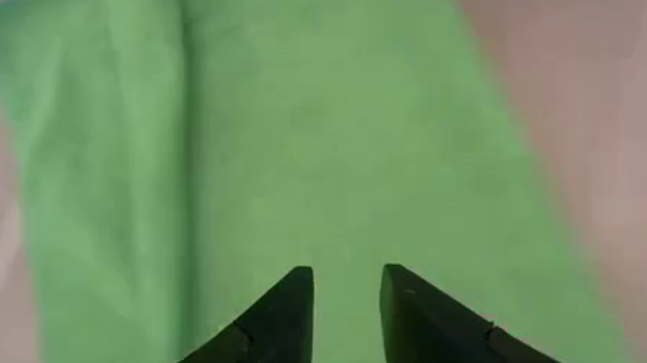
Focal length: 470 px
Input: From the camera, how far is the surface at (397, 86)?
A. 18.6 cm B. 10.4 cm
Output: A
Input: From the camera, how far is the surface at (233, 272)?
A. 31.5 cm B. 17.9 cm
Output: B
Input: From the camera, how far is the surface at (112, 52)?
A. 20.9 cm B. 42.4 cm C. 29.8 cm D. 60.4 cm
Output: A
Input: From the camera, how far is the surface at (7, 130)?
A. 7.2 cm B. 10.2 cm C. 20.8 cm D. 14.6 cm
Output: C
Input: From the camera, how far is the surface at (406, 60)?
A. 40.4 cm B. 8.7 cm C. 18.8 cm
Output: C
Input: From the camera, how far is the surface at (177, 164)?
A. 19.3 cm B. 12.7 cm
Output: A
